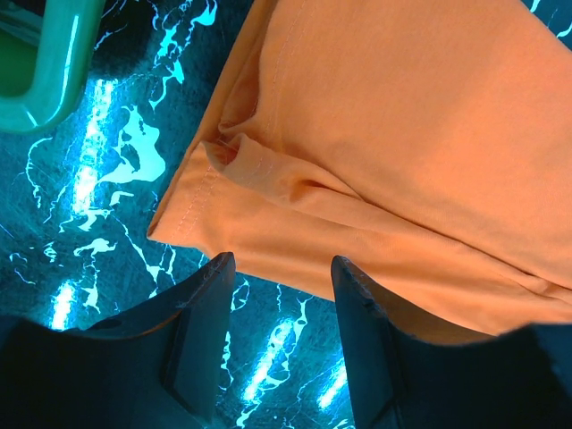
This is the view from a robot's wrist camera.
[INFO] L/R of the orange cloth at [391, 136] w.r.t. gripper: right
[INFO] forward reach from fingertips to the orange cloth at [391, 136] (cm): 8.4
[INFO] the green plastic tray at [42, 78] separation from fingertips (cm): 10.4
